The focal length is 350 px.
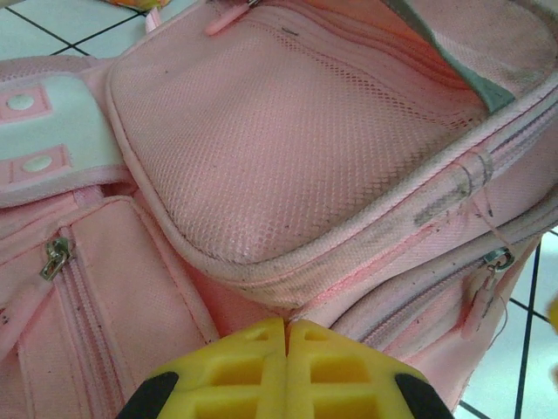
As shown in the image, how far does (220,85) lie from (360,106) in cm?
6.8

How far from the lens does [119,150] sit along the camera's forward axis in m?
0.173

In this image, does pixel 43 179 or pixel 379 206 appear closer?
pixel 379 206

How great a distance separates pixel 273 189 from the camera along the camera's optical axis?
107mm

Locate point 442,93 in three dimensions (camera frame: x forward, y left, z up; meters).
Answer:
(0.114, -0.055, 0.039)

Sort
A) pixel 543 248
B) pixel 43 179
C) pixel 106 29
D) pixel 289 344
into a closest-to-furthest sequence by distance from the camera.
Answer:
1. pixel 289 344
2. pixel 43 179
3. pixel 543 248
4. pixel 106 29

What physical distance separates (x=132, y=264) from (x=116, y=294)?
0.041 ft

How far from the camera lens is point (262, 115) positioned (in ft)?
0.435

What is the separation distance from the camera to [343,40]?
14.9 centimetres

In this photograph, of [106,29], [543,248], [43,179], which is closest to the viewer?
[43,179]

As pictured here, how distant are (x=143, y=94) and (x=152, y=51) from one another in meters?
0.048

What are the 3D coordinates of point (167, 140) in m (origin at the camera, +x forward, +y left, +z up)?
(0.138, 0.044, 0.028)

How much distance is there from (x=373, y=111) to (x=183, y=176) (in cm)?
7.0

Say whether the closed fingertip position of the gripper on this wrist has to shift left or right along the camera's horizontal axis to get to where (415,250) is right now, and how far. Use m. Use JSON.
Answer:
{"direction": "right", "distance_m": 0.040}

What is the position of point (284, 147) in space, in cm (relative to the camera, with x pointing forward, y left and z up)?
(11.8, -0.3, 2.2)

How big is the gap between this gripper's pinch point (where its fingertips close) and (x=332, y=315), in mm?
17

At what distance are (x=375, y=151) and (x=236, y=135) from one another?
0.169ft

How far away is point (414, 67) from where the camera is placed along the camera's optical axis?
12.5 cm

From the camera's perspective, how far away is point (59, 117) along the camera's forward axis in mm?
187

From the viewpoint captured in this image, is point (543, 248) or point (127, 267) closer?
point (127, 267)

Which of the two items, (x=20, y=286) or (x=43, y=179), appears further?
(x=43, y=179)

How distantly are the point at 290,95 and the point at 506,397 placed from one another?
0.251m

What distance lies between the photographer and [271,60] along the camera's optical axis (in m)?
0.157

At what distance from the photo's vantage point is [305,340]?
0.077 metres

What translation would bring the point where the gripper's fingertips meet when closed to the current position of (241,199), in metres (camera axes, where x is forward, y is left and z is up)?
(0.014, 0.013, 0.038)

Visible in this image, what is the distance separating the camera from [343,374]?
7.3 centimetres

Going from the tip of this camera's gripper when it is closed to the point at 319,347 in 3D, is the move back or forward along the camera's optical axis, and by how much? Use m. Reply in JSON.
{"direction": "back", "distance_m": 0.020}
